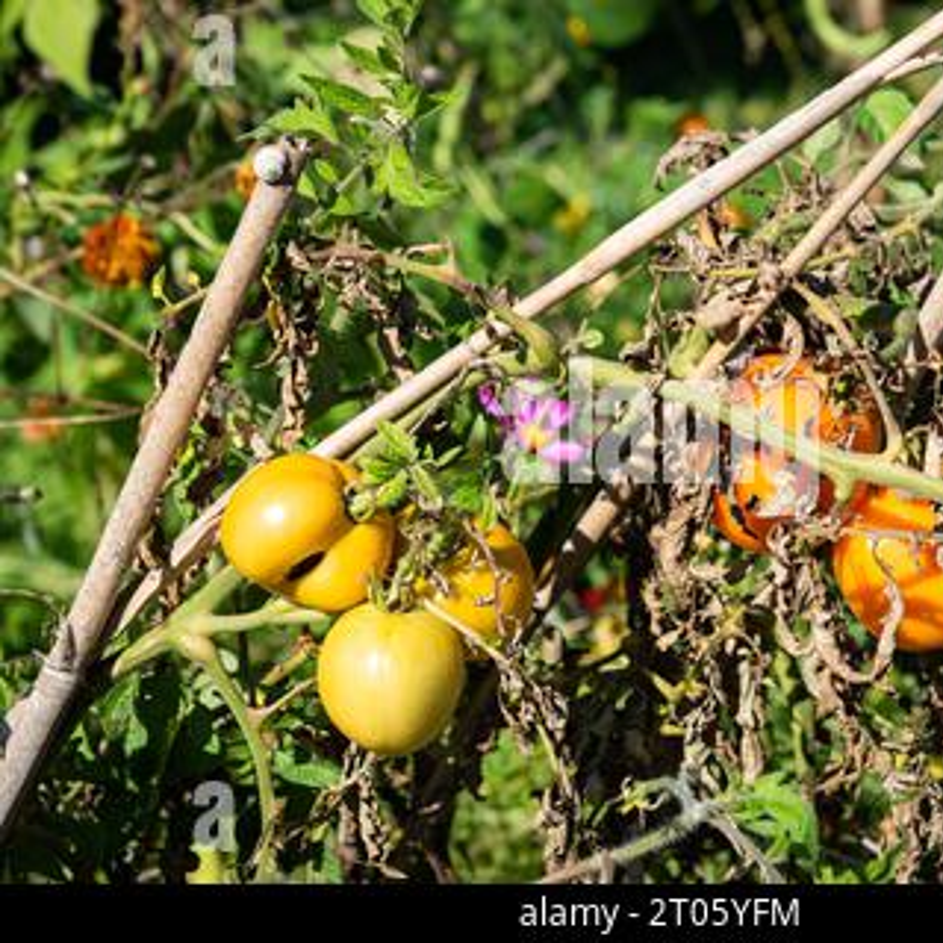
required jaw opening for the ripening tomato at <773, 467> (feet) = 0.2
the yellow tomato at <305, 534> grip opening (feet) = 0.2
